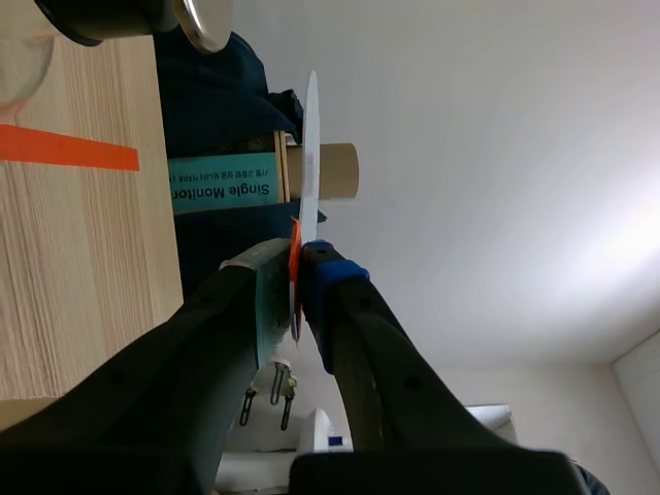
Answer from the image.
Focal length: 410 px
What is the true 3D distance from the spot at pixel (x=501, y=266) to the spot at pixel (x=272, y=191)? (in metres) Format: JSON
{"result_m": 1.282}

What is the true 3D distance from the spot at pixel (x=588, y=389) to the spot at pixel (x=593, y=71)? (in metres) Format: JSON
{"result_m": 2.061}

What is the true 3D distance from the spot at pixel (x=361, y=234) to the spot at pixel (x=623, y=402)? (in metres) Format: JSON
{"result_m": 2.005}

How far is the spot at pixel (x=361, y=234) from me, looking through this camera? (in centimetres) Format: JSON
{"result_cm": 140.2}

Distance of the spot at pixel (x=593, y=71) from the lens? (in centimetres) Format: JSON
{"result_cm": 93.5}

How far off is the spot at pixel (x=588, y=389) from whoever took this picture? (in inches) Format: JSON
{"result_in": 91.5}

